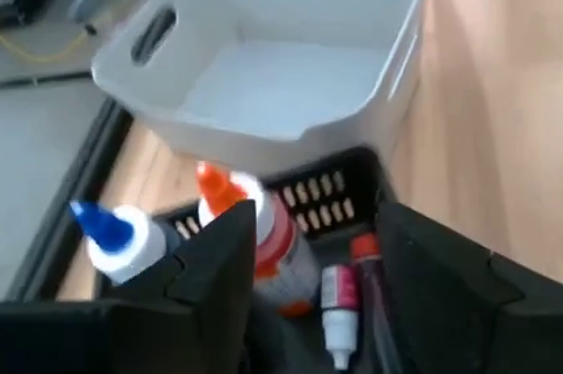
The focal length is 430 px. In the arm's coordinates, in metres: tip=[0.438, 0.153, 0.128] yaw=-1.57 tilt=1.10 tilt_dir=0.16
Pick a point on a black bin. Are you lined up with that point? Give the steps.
Black bin: pixel (316, 192)
Going straight down, the gripper lands at: (385, 352)
Gap right in the picture ≈ -0.021 m
Gap up in the picture ≈ 0.074 m
Picture right, in the arm's axes = (cos(yaw), sin(yaw)) = (cos(-1.57), sin(-1.57)) = (0.001, -1.000)
Picture up, in the arm's axes = (-sin(yaw), cos(yaw)) = (1.000, 0.001)
Move = gap right · picture right + gap up · picture up = -0.021 · (0.001, -1.000) + 0.074 · (1.000, 0.001) = (0.074, 0.021) m
Target = tip + move = (0.438, 0.153) + (0.074, 0.021) = (0.512, 0.174) m
Distance to move = √(0.074² + 0.021²) = 0.077 m
Lined up (within 0.02 m)? 0.077 ≥ 0.02, so no
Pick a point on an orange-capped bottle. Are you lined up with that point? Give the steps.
Orange-capped bottle: pixel (282, 253)
Going straight down, the gripper lands at: (385, 352)
Gap right in the picture ≈ -0.030 m
Gap up in the picture ≈ 0.026 m
Picture right, in the arm's axes = (cos(yaw), sin(yaw)) = (cos(-1.57), sin(-1.57)) = (0.001, -1.000)
Picture up, in the arm's axes = (-sin(yaw), cos(yaw)) = (1.000, 0.001)
Move = gap right · picture right + gap up · picture up = -0.030 · (0.001, -1.000) + 0.026 · (1.000, 0.001) = (0.026, 0.030) m
Target = tip + move = (0.438, 0.153) + (0.026, 0.030) = (0.464, 0.183) m
Distance to move = √(0.026² + 0.030²) = 0.040 m
Lined up (within 0.02 m)? 0.040 ≥ 0.02, so no
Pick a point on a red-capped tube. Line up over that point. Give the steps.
Red-capped tube: pixel (343, 294)
Going straight down, the gripper lands at: (385, 352)
Gap right in the picture ≈ -0.015 m
Gap up in the picture ≈ 0.025 m
Picture right, in the arm's axes = (cos(yaw), sin(yaw)) = (cos(-1.57), sin(-1.57)) = (0.001, -1.000)
Picture up, in the arm's axes = (-sin(yaw), cos(yaw)) = (1.000, 0.001)
Move = gap right · picture right + gap up · picture up = -0.015 · (0.001, -1.000) + 0.025 · (1.000, 0.001) = (0.025, 0.015) m
Target = tip + move = (0.438, 0.153) + (0.025, 0.015) = (0.463, 0.168) m
Distance to move = √(0.025² + 0.015²) = 0.029 m
Lined up to begin with (within 0.02 m)? 0.029 ≥ 0.02, so no
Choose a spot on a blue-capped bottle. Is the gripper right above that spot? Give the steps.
Blue-capped bottle: pixel (121, 236)
Going straight down, the gripper lands at: (385, 352)
Gap right in the picture ≈ -0.085 m
Gap up in the picture ≈ 0.025 m
Picture right, in the arm's axes = (cos(yaw), sin(yaw)) = (cos(-1.57), sin(-1.57)) = (0.001, -1.000)
Picture up, in the arm's axes = (-sin(yaw), cos(yaw)) = (1.000, 0.001)
Move = gap right · picture right + gap up · picture up = -0.085 · (0.001, -1.000) + 0.025 · (1.000, 0.001) = (0.025, 0.085) m
Target = tip + move = (0.438, 0.153) + (0.025, 0.085) = (0.463, 0.238) m
Distance to move = √(0.025² + 0.085²) = 0.089 m
Lined up (within 0.02 m)? 0.089 ≥ 0.02, so no
